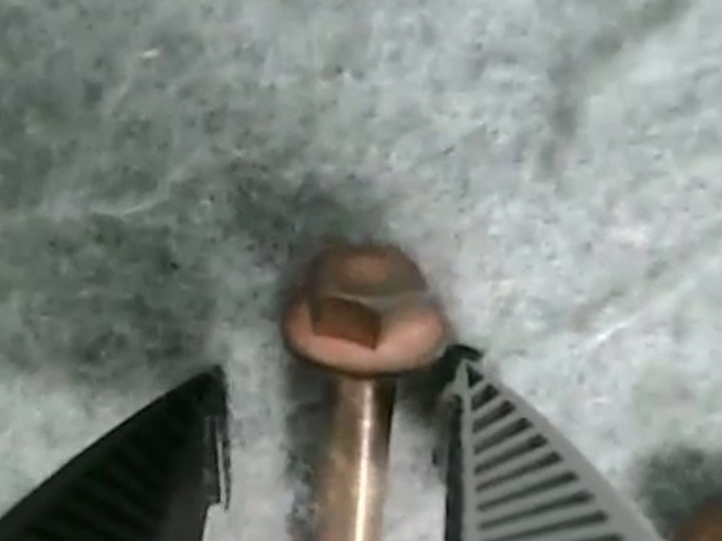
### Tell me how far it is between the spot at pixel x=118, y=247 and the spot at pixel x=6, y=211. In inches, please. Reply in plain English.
They're about 0.5 in apart.

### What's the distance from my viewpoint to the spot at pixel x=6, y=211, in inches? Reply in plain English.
Roughly 3.7 in from the viewpoint.

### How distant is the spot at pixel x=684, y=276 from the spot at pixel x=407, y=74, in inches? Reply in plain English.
My estimate is 1.6 in.

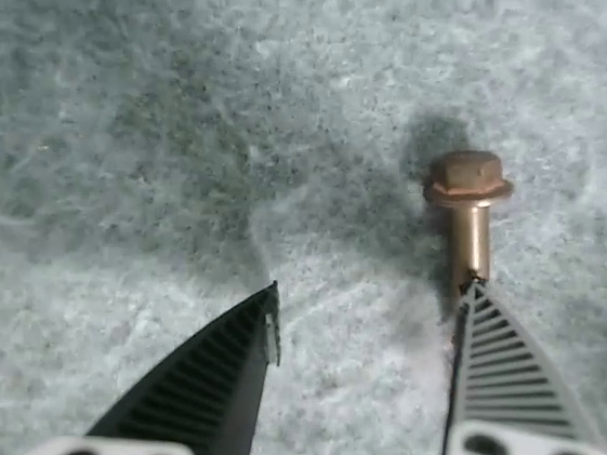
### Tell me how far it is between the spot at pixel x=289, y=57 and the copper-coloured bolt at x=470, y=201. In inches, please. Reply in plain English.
They're about 2.2 in apart.

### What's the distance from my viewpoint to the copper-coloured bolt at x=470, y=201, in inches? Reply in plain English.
Roughly 4.5 in from the viewpoint.

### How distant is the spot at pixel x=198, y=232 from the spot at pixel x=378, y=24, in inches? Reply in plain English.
My estimate is 2.7 in.

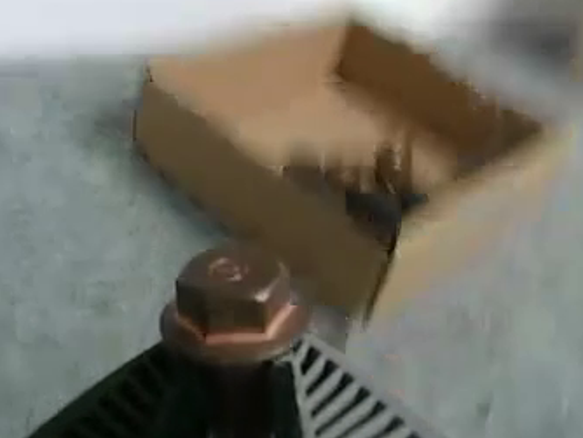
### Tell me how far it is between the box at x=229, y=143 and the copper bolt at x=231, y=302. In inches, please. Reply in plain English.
They're about 10.2 in apart.

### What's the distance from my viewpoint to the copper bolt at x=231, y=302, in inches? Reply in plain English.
Roughly 4.6 in from the viewpoint.

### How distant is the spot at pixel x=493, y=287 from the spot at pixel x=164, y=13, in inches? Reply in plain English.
My estimate is 10.1 in.

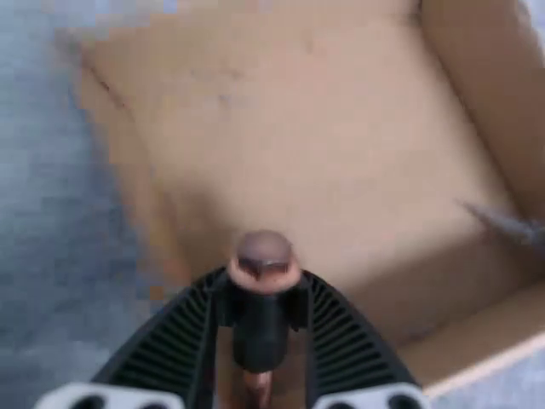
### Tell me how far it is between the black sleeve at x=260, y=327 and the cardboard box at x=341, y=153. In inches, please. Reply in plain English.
They're about 4.0 in apart.

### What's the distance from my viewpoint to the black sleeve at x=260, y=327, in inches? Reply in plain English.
Roughly 4.5 in from the viewpoint.

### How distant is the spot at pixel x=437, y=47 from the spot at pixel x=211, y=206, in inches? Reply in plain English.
My estimate is 5.6 in.

